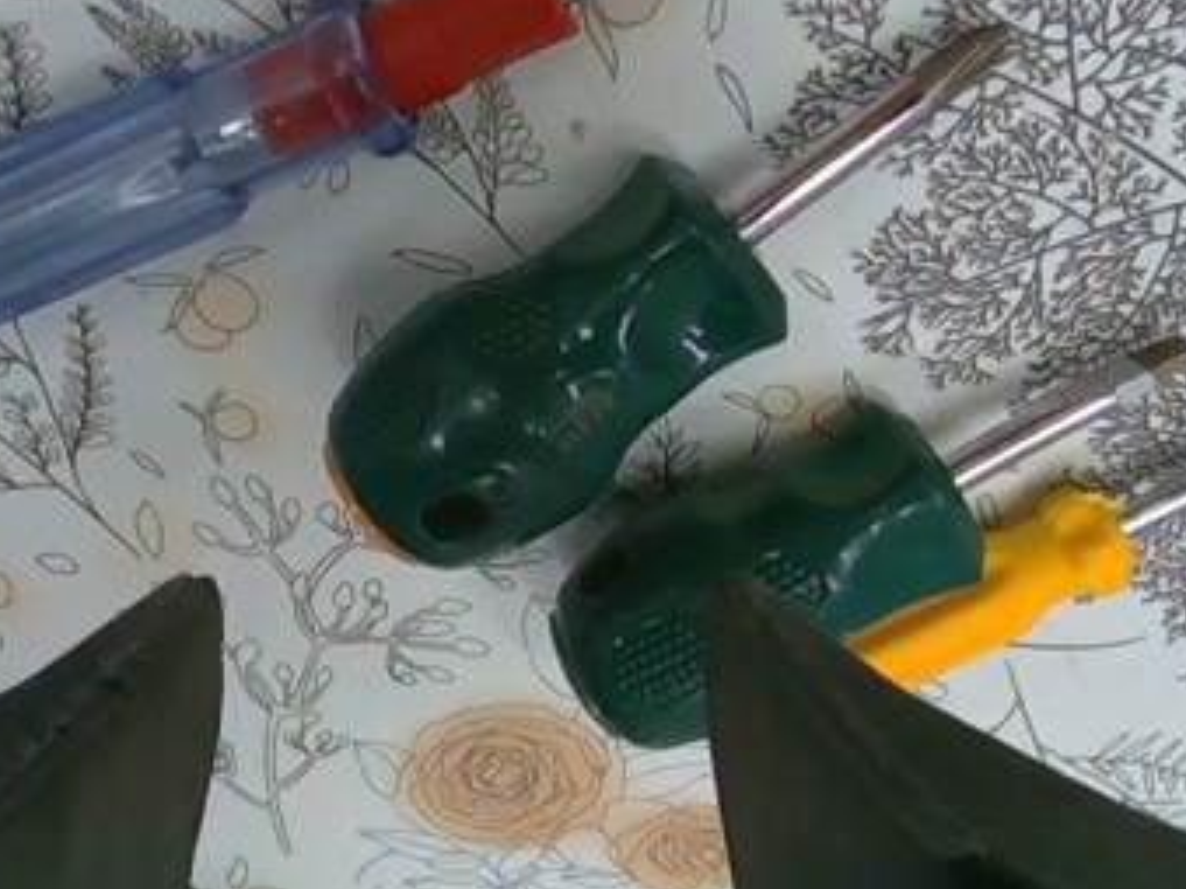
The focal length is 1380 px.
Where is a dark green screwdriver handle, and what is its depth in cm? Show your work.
Position in the image: (491, 414)
Endpoints: (361, 513), (736, 232)
Size in pixels = √((736 − 361)² + (513 − 232)²) = 469 px
True size ≈ 5.7 cm
Depth = focal length × true size ÷ size in pixels = 1380 × 5.7 ÷ 469 = 16.8 cm
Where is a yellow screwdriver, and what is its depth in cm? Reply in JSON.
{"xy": [1068, 551], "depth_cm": 20.2}
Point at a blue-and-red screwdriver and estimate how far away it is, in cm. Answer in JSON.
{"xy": [103, 187], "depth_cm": 16.2}
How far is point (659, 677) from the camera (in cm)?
19.2
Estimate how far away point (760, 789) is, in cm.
12.2
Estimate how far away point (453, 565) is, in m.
0.178
